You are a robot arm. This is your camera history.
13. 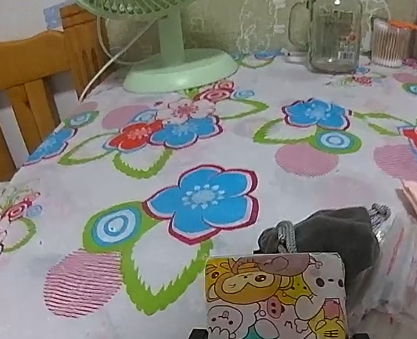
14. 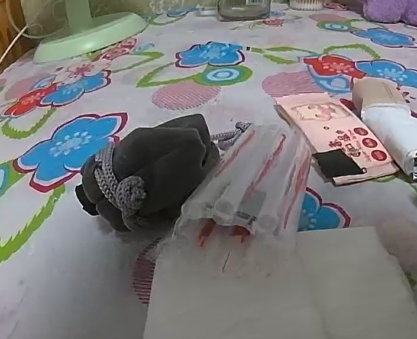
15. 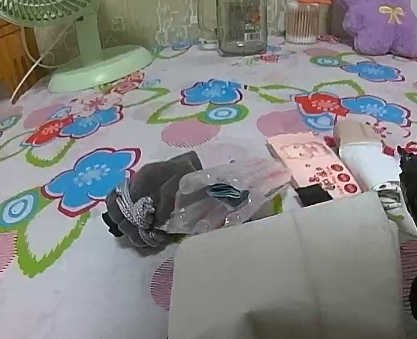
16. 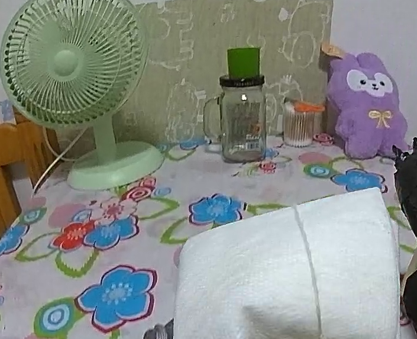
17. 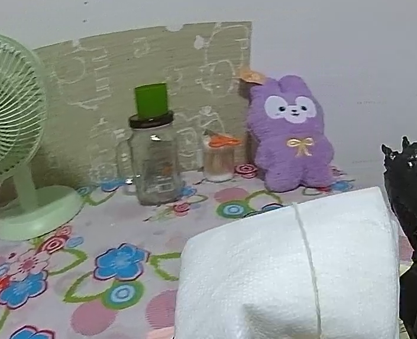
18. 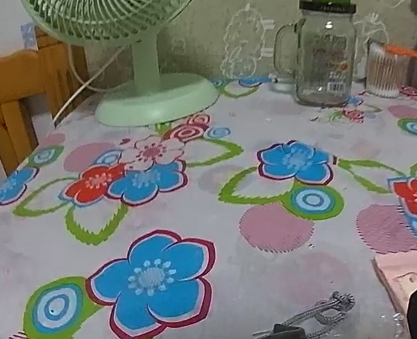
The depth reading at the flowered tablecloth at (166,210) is 28.5 cm.
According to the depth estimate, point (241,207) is 27.9 cm from the camera.
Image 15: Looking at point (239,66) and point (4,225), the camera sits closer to point (4,225).
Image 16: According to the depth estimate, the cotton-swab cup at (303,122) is 63.8 cm from the camera.
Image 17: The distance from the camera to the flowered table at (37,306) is 37.5 cm.
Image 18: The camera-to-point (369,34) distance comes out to 53.2 cm.
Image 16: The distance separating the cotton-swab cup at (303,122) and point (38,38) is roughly 46.1 cm.
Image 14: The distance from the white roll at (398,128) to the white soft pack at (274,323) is 14.3 cm.
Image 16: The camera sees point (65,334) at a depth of 29.2 cm.
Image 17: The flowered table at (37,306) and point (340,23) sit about 69.3 cm from each other.
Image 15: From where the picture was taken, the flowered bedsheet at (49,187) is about 28.2 cm away.
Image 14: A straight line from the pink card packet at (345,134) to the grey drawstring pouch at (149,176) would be 11.4 cm long.
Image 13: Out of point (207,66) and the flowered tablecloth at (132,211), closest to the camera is the flowered tablecloth at (132,211).
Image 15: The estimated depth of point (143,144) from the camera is 32.0 cm.
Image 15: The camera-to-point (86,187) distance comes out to 27.4 cm.
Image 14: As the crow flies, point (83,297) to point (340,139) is 15.0 cm.
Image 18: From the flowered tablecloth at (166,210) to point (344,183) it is 15.0 cm.
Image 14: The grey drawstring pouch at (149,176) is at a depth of 13.8 cm.
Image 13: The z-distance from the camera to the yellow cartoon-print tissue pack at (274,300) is 10.9 cm.
